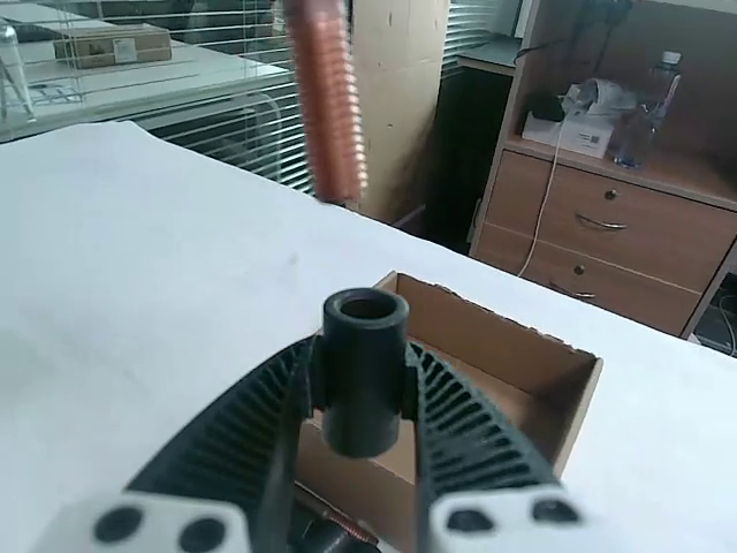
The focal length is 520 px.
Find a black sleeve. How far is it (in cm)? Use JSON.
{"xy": [365, 386], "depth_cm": 13.0}
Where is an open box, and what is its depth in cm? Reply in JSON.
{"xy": [542, 368], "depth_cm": 35.3}
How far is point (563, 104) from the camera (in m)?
1.141
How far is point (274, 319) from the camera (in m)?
0.400
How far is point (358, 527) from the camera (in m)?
0.267
